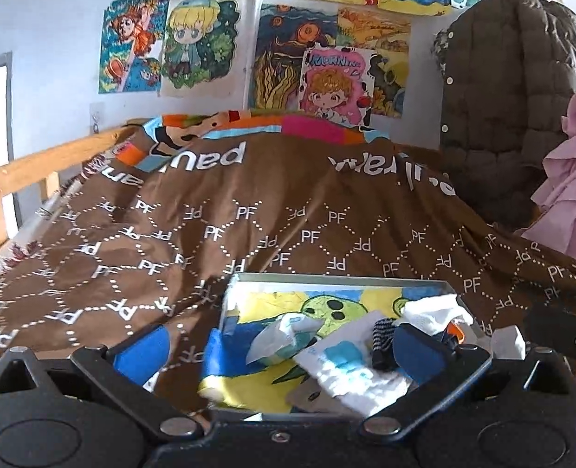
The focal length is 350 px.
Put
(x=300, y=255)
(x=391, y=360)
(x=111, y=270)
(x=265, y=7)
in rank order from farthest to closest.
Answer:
(x=265, y=7) > (x=300, y=255) > (x=111, y=270) > (x=391, y=360)

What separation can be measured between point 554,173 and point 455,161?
306 millimetres

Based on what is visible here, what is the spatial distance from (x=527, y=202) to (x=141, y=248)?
801 mm

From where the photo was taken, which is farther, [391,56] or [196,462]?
[391,56]

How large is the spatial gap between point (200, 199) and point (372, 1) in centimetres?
92.4

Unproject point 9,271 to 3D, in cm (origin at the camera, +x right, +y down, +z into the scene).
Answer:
(-41.1, 5.3, 38.8)

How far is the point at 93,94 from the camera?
106.6 cm

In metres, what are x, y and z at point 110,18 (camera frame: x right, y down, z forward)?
(-0.641, -0.791, 0.963)

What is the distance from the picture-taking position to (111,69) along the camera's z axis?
1037 mm

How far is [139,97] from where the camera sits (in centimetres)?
108.1

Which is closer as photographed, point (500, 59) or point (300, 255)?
point (300, 255)

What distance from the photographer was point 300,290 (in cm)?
53.8

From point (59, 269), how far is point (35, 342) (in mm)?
175

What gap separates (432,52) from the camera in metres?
1.036

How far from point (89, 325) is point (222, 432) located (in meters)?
0.337

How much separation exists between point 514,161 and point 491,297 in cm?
37.8

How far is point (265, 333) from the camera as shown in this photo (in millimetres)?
396

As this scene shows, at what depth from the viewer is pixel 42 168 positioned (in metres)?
0.571

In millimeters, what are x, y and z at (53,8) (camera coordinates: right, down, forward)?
(-918, -906, 914)

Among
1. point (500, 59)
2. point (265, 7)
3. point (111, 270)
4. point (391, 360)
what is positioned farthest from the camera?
point (265, 7)

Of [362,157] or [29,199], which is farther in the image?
[29,199]

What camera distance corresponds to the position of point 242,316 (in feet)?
1.576

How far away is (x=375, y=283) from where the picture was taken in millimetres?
545
